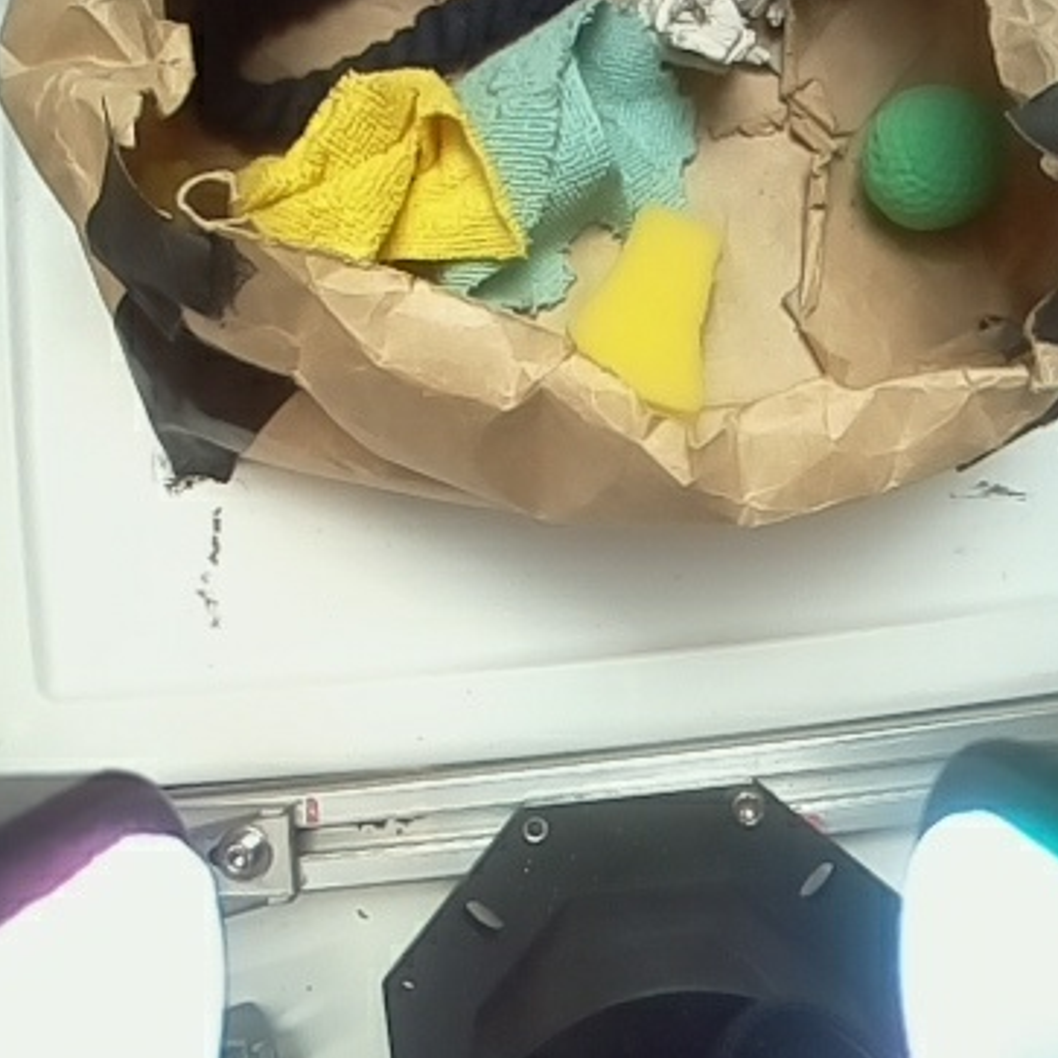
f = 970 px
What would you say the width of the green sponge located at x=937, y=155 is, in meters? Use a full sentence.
For the green sponge located at x=937, y=155, the width is 0.039 m.
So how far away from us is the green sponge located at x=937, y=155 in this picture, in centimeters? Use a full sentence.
The green sponge located at x=937, y=155 sits 25.9 cm from the camera.
